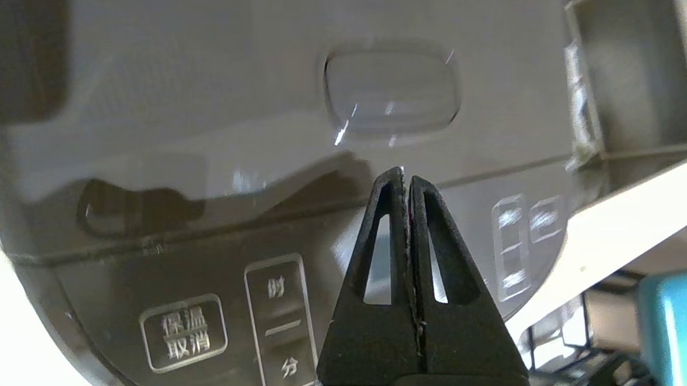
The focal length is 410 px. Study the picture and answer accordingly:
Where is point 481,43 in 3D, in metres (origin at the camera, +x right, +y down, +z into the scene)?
(0.059, -0.064, 0.169)

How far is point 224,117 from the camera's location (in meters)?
0.126

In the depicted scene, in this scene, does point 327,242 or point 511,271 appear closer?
point 327,242

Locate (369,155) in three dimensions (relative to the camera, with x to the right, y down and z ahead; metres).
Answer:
(0.010, -0.013, 0.145)

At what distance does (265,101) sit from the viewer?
0.131m

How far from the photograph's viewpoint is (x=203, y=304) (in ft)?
0.404

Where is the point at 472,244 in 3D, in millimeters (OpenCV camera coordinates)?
(54, 21, 165)

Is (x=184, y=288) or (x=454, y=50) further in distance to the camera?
(x=454, y=50)

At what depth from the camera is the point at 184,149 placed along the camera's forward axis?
0.402 ft

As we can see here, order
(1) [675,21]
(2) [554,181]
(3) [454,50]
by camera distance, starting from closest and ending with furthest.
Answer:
(3) [454,50] < (2) [554,181] < (1) [675,21]

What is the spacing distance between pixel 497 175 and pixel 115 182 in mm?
142

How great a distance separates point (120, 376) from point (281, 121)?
0.288 ft

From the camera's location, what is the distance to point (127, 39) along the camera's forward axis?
11.5cm

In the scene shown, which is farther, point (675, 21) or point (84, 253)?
point (675, 21)

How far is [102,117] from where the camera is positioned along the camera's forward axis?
0.113m

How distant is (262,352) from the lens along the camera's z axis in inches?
5.12

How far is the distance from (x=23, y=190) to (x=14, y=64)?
3.1 cm

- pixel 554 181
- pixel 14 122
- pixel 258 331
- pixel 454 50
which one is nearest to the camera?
pixel 14 122

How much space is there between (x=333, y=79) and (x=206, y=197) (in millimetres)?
58

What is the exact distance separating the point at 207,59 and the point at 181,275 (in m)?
0.065

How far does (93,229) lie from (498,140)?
152mm

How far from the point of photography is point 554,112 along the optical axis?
7.51 inches

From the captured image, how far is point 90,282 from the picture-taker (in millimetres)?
113
